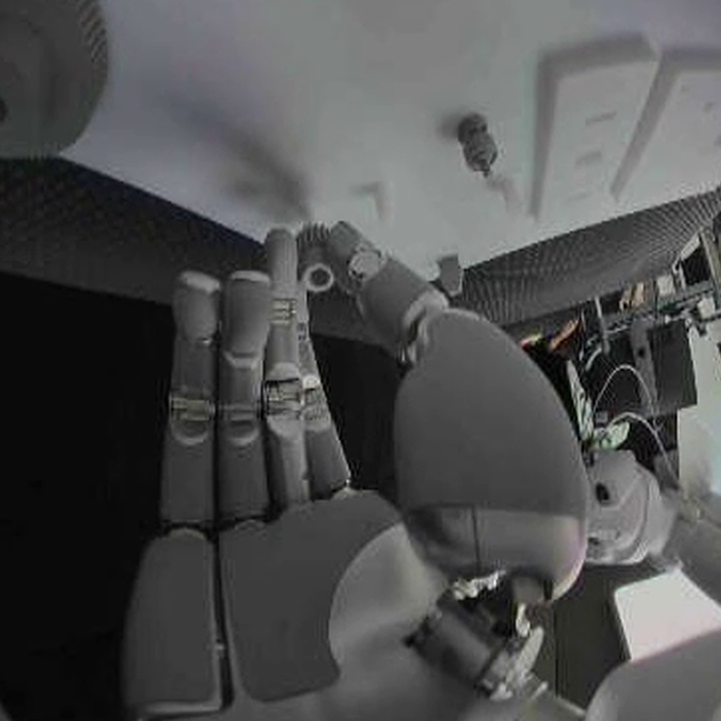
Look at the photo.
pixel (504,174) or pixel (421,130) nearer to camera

Pixel (421,130)

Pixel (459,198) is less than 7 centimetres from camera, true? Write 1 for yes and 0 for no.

0

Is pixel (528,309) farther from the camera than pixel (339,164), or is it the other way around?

Pixel (528,309)

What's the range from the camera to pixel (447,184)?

12.7 centimetres

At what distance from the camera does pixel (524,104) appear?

7.8 centimetres

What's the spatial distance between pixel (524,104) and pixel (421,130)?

4.6 centimetres

